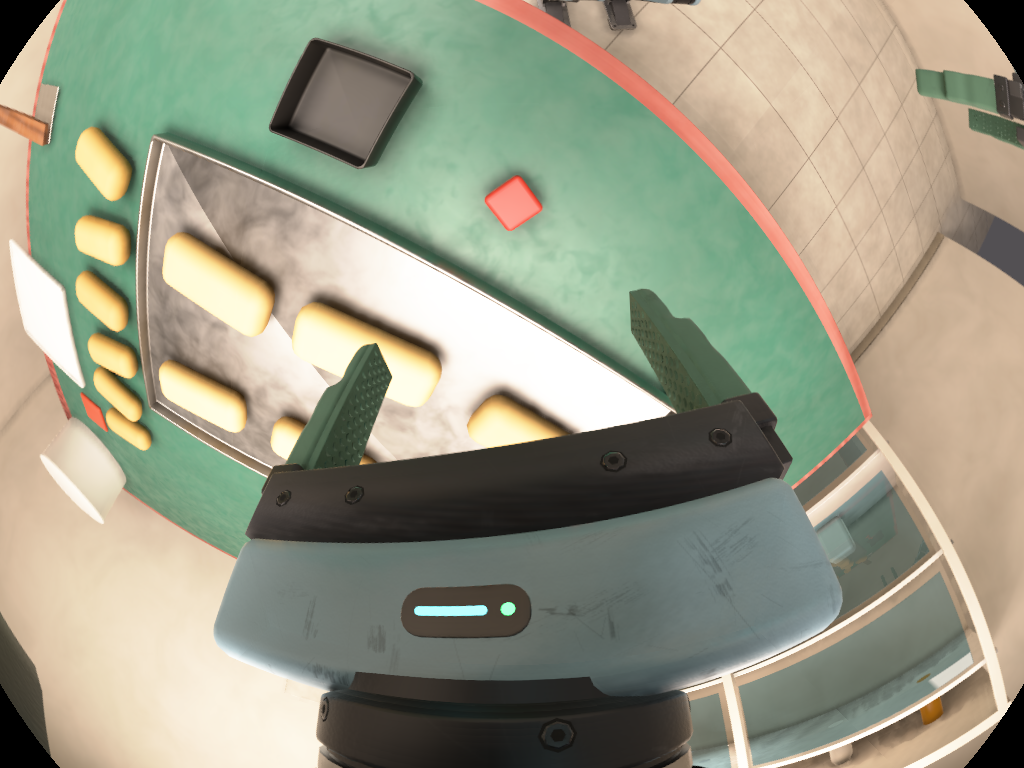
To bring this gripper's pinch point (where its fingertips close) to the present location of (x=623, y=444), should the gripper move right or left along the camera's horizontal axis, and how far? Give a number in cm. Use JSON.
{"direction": "right", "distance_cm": 2.4}

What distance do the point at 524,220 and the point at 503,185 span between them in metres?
0.047

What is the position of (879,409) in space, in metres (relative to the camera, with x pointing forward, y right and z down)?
(1.250, 2.075, 0.144)

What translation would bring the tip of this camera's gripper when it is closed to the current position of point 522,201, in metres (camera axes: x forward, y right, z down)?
(0.205, 0.015, -0.178)

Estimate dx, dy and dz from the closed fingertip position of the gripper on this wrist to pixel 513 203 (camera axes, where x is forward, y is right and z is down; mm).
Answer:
(206, 6, -176)

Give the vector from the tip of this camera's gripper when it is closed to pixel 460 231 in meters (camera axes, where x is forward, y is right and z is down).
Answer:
(0.250, -0.058, -0.163)

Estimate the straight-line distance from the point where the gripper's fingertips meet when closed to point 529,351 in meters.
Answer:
0.348

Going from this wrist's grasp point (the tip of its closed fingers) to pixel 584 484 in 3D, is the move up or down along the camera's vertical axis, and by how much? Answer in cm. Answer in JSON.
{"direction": "down", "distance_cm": 3.8}

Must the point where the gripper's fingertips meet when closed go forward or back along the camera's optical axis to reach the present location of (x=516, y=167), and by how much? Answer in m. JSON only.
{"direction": "forward", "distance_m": 0.205}

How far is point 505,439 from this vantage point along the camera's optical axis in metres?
0.523

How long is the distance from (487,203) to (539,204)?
0.188 ft

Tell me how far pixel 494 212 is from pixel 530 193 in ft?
0.148

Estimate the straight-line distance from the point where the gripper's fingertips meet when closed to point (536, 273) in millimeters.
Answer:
311

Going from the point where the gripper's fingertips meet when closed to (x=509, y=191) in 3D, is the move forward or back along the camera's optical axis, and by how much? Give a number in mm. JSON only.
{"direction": "forward", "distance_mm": 198}

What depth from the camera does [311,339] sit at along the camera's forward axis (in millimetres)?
412

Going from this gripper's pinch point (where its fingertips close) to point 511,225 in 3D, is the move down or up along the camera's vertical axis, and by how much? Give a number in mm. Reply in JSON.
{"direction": "up", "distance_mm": 156}

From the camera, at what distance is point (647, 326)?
124 millimetres

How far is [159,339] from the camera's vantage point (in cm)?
44.8

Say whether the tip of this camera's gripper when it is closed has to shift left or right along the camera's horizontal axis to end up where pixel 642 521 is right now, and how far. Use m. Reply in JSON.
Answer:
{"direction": "right", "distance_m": 0.024}

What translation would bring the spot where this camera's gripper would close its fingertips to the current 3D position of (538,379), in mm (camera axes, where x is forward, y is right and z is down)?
(375, 43, 14)
